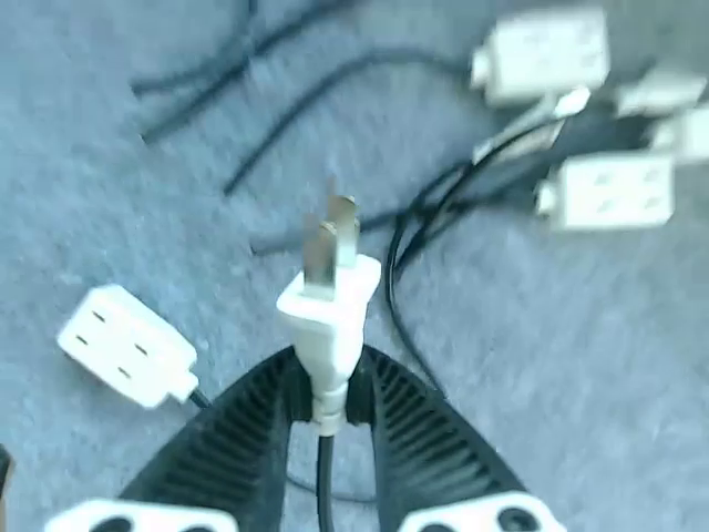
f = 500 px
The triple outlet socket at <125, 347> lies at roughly 0.207 meters from the camera.
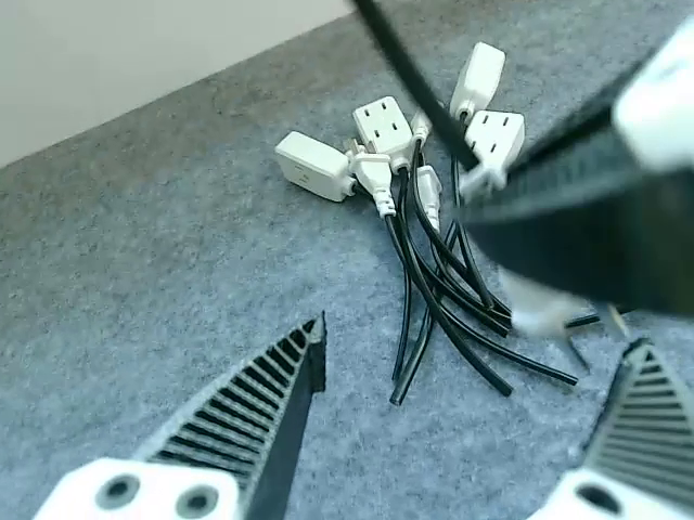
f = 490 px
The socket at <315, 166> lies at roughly 0.295 meters from the camera.
